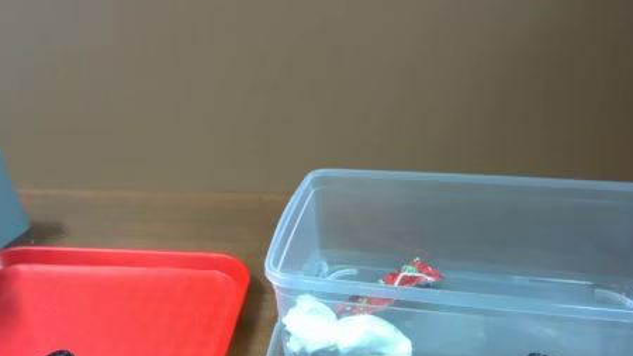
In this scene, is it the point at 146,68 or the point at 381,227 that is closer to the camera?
the point at 381,227

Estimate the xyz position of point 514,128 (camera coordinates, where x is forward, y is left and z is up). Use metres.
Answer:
(0.571, -0.241, 0.059)

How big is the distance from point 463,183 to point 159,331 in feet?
0.943

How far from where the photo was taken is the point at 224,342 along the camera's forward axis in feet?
1.128

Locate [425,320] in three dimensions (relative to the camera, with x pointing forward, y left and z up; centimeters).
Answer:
(27.3, -6.6, -8.6)

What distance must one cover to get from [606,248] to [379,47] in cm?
31.7

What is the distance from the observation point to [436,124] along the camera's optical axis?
579 millimetres

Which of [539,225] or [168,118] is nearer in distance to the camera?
[539,225]

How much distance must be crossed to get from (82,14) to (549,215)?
0.571 metres

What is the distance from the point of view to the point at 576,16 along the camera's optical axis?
51.6 cm

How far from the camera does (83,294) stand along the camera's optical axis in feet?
1.373

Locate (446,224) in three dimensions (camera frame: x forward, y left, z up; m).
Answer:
(0.417, -0.118, -0.043)

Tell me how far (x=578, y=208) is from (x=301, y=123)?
330 mm

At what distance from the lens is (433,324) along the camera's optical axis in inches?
10.73

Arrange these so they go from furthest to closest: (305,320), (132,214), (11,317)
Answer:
(132,214) → (11,317) → (305,320)

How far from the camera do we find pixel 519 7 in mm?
519

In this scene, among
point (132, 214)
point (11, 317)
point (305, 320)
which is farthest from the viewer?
point (132, 214)

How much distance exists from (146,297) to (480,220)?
0.313 metres

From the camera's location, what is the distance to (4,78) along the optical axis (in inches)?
24.04

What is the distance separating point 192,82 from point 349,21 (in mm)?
211

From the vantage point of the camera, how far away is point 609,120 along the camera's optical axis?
21.89 inches

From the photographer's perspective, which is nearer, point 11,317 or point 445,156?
point 11,317

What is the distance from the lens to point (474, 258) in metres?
0.430
